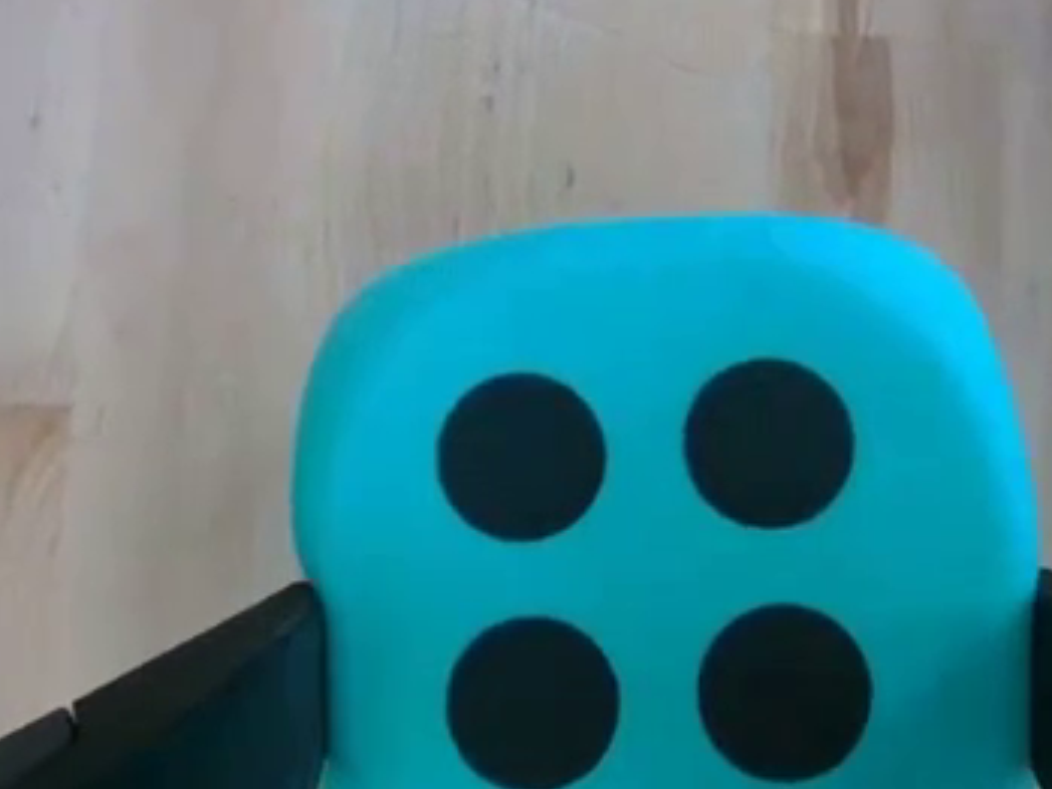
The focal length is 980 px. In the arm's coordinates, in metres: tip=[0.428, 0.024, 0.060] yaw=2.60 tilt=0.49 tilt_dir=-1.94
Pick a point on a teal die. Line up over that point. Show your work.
Teal die: at (667, 531)
Where the gripper would land: (694, 630)
Offset right in the picture ≈ -0.003 m
Offset up in the picture ≈ 0.011 m
Picture right, in the arm's axes = (cos(yaw), sin(yaw)) = (cos(2.60), sin(2.60)) = (-0.857, 0.516)
Picture up, in the arm's axes = (-sin(yaw), cos(yaw)) = (-0.516, -0.857)
Move = offset right × picture right + offset up × picture up = -0.003 × (-0.857, 0.516) + 0.011 × (-0.516, -0.857) = (-0.003, -0.011) m
New position = tip + move = (0.428, 0.024) + (-0.003, -0.011) = (0.425, 0.013) m
Length of the move = √((-0.003)² + (-0.011)²) = 0.011 m
Already lined up (within 0.02 m)? 0.011 < 0.02, so yes
